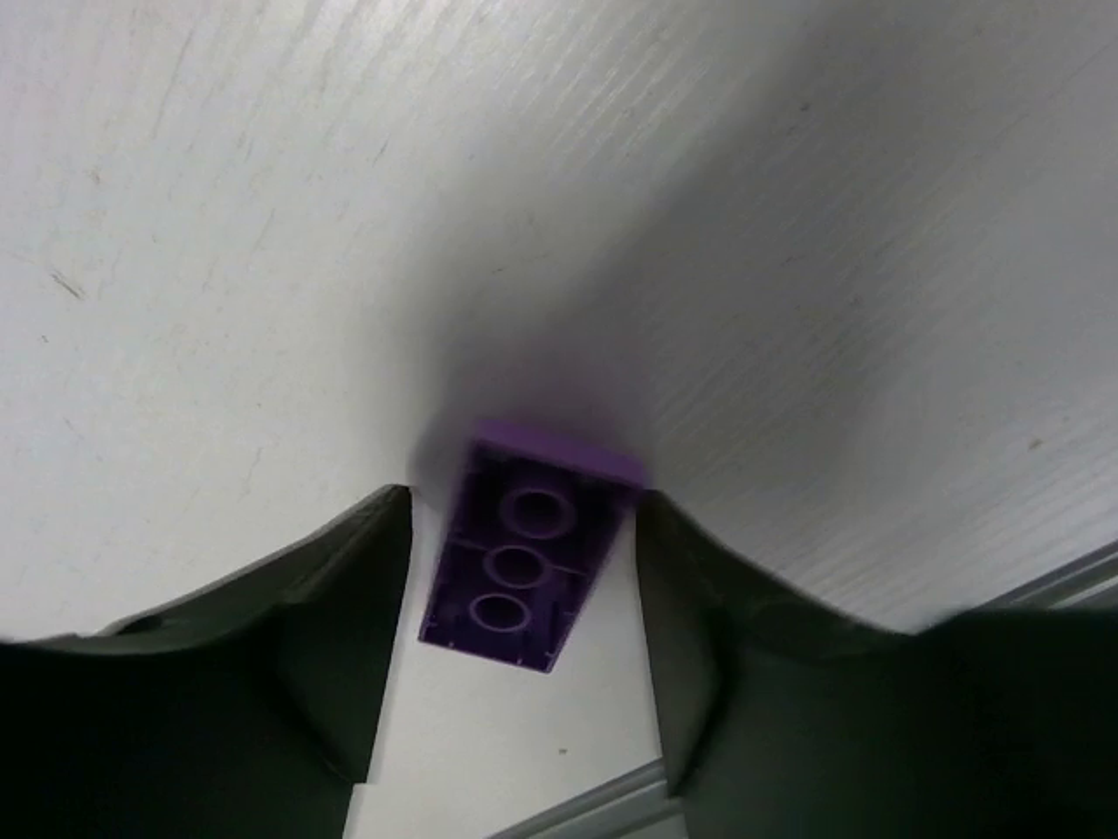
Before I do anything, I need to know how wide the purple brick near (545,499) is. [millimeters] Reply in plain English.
From the image, the width of the purple brick near (545,499) is estimated at 32 millimeters.

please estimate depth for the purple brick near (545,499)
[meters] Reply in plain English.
The depth of the purple brick near (545,499) is 0.138 meters.

